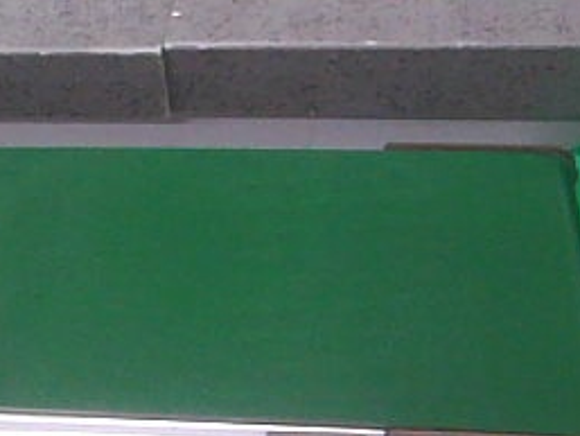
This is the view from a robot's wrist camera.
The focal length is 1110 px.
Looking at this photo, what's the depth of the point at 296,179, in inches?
Approx. 18.5 inches.
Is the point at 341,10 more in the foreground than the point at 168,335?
No.
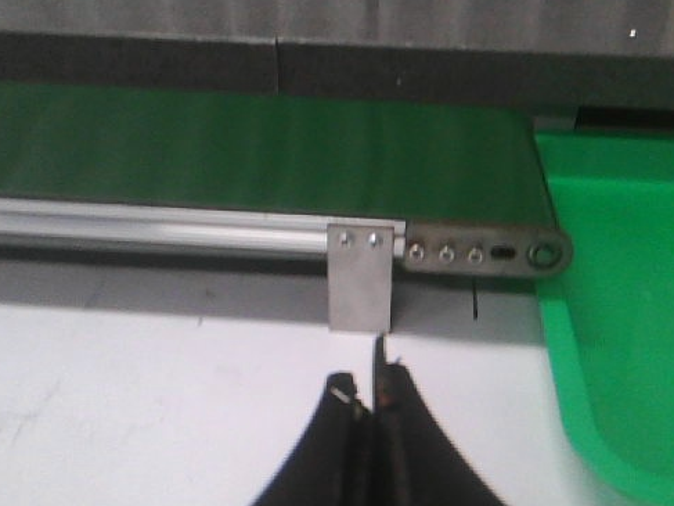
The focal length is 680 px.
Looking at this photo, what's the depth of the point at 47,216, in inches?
Approx. 14.1 inches.
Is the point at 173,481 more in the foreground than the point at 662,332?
Yes.
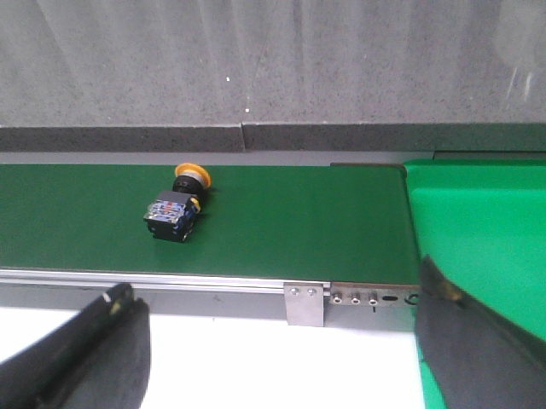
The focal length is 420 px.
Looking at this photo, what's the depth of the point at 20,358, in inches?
Approx. 3.0 inches.
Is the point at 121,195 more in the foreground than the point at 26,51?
Yes.
